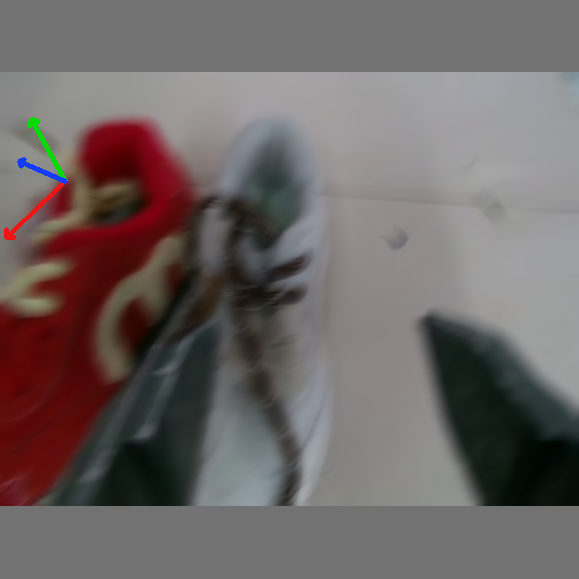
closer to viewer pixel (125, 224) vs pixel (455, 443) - pixel (455, 443)
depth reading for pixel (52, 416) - 5 inches
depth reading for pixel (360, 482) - 5 inches
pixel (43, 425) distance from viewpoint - 5 inches
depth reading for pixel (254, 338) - 5 inches
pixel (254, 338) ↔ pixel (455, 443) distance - 3 inches
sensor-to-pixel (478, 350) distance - 3 inches
